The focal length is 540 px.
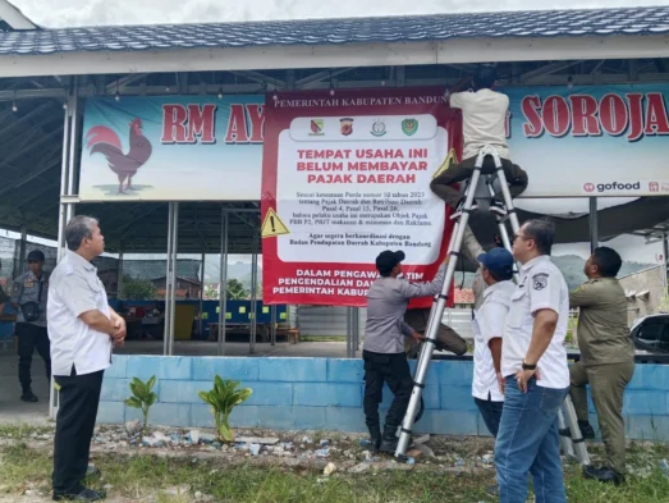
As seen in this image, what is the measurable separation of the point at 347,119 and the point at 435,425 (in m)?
3.00

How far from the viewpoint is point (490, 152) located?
4.68m

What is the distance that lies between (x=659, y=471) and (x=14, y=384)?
24.9ft

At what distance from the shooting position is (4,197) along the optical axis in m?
10.8

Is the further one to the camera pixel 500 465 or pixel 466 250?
pixel 466 250

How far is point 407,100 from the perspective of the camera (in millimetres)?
5268

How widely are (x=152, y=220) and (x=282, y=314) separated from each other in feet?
14.3

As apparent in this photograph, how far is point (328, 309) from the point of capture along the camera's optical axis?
17427mm

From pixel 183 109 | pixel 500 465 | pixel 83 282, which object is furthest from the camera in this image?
pixel 183 109

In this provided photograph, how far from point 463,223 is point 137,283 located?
47.2ft

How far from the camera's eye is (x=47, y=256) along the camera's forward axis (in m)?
14.5

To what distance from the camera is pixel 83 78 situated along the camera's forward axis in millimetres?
5506

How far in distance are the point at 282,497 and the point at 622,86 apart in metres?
4.67

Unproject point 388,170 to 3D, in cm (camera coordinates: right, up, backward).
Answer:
(51, 76, -518)

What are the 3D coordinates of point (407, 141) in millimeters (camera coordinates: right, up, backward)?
(690, 1044, -5209)

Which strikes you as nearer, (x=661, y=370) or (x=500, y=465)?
(x=500, y=465)

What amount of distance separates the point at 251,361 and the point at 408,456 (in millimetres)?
1693

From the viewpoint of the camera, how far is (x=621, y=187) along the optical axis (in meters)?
5.06

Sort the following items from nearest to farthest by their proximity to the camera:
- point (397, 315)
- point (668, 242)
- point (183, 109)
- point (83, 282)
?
point (83, 282) < point (397, 315) < point (183, 109) < point (668, 242)

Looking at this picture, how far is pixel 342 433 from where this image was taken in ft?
16.6

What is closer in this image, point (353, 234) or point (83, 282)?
point (83, 282)

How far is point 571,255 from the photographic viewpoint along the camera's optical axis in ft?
22.3

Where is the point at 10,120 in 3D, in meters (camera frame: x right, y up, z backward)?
(-4.16, 1.68, -6.88)
